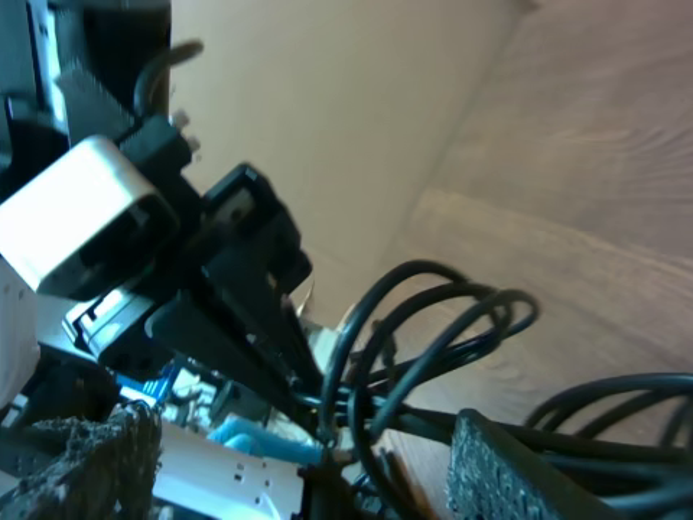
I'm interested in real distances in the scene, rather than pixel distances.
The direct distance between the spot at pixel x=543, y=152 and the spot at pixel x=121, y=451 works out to 26.9 inches.
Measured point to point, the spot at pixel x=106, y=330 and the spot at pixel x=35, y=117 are 4.5 inches apart.
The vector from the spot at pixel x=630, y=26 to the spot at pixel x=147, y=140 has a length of 27.2 inches.
